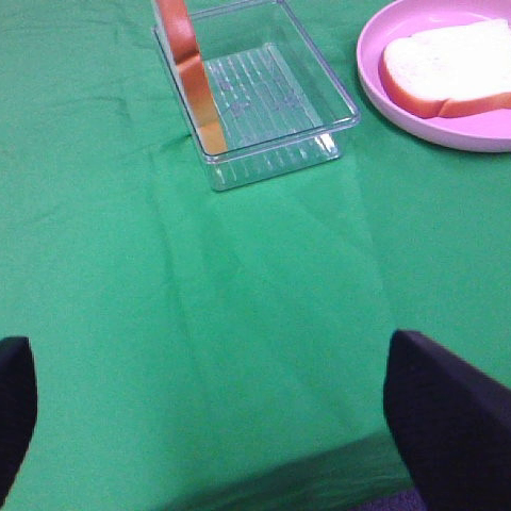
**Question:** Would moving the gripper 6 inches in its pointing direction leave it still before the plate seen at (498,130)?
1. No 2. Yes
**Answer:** 2

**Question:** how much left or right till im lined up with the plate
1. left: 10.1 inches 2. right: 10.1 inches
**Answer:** 2

